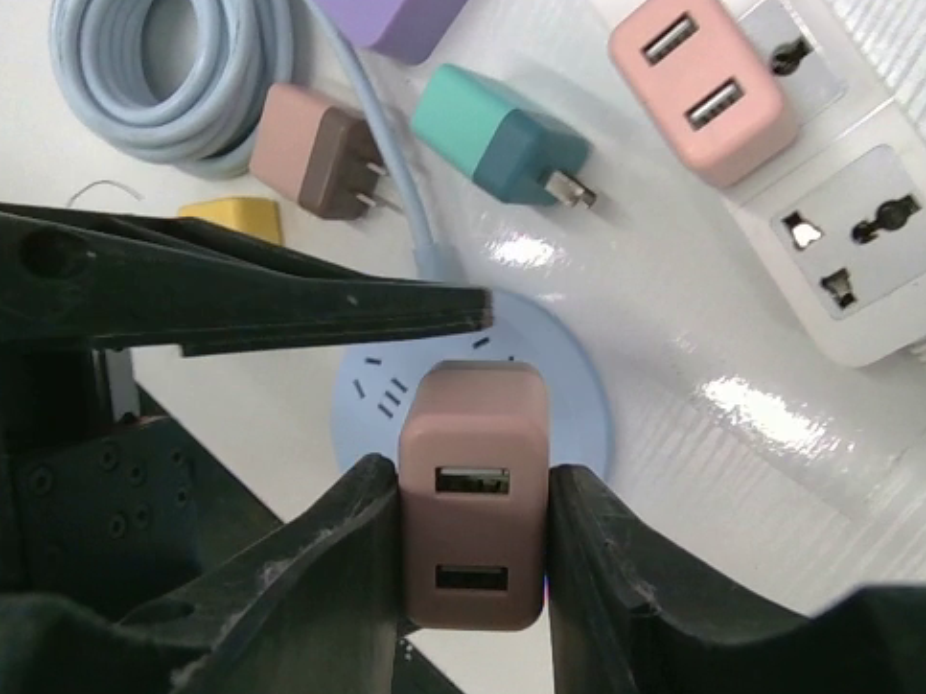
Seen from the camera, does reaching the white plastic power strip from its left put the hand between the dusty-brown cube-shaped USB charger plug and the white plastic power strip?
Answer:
yes
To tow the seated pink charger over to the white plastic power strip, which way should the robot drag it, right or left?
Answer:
right
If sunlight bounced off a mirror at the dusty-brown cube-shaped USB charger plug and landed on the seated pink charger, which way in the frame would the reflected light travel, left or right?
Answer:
right
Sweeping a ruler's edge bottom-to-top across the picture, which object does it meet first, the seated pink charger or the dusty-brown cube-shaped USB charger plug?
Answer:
the dusty-brown cube-shaped USB charger plug
